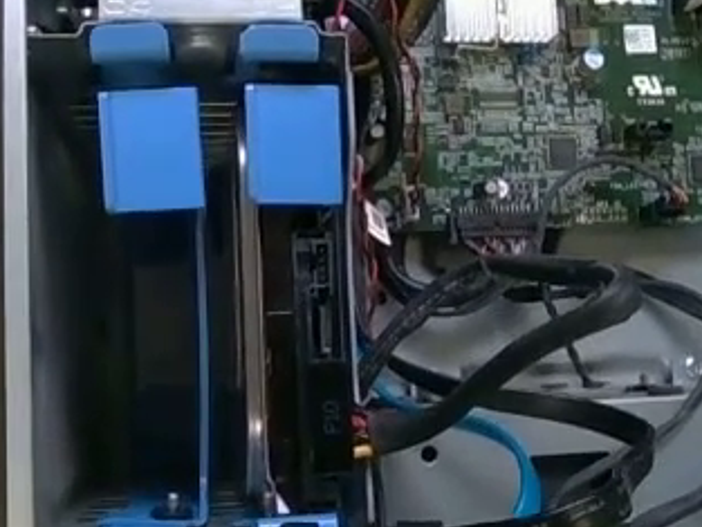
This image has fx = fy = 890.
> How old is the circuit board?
I can't tell the circuit board's age from this photo.
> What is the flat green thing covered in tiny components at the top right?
It is a computer circuit board.
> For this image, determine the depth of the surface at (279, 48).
Roughly 0.189 meters.
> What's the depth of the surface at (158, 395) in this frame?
It's roughly 0.317 meters from the lens.
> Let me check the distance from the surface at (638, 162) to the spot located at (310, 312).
About 0.208 meters apart.
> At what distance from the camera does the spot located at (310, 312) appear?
It's roughly 0.192 meters from the lens.
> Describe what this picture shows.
It shows the inside of a computer, with a drive bay that has blue plastic tabs on the left, a green circuit board at the top right, and black cables and a blue cable below the board.
